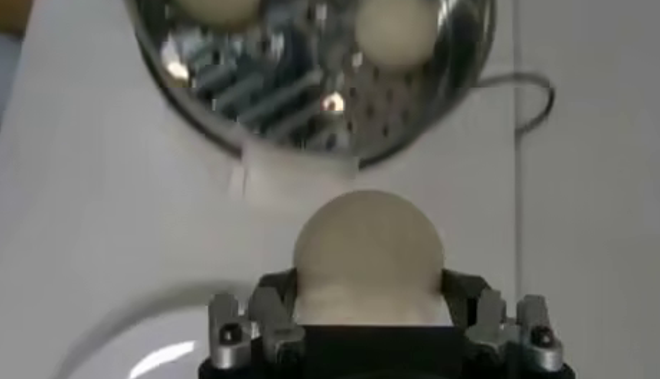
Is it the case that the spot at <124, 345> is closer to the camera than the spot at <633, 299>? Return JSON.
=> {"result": true}
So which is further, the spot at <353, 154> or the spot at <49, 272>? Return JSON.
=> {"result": "spot at <49, 272>"}
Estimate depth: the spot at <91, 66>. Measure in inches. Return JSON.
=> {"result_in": 20}
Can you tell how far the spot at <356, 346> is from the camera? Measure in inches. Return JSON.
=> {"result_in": 6}
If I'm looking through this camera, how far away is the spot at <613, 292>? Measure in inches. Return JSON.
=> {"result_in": 23}
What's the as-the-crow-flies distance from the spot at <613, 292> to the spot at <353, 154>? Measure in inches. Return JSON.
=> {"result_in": 18}
